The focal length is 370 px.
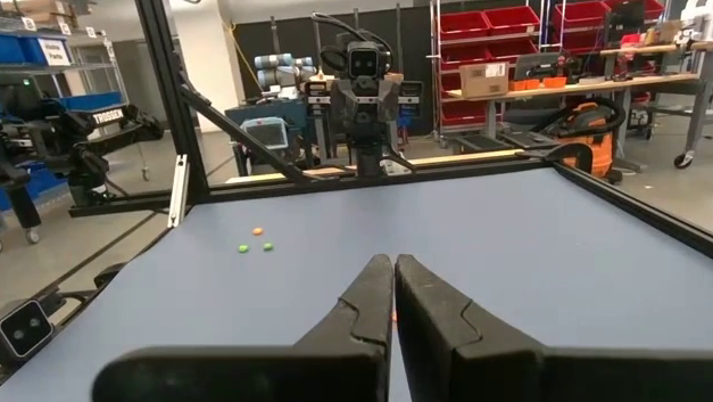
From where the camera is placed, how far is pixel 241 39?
4351mm

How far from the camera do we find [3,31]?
3.24 m

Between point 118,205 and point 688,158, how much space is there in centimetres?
388.8

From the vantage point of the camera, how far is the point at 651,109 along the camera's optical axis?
332.3cm

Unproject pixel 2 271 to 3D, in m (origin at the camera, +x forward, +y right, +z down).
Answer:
(2.551, -2.444, 0.487)

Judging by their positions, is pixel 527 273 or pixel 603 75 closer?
pixel 527 273

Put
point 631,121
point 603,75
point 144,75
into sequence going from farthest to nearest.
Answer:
point 144,75, point 631,121, point 603,75

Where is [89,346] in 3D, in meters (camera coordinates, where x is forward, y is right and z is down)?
(0.369, -0.269, 0.147)

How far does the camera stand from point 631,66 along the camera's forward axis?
3.13 meters

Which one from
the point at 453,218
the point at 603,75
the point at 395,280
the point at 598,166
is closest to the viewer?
the point at 395,280

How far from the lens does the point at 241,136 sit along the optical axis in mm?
713

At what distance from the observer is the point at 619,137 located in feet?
9.80

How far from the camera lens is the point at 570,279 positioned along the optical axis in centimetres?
38.8

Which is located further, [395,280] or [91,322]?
[91,322]

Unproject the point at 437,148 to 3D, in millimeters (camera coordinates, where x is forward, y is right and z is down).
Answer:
(3447, 757, -489)

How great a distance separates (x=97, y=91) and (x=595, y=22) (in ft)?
17.99

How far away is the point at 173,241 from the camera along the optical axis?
59.4cm

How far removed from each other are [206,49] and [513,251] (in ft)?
17.00

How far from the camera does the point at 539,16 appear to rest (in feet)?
13.23

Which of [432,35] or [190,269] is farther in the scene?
[432,35]

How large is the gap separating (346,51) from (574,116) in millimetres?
2883

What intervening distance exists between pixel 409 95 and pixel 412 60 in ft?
12.61
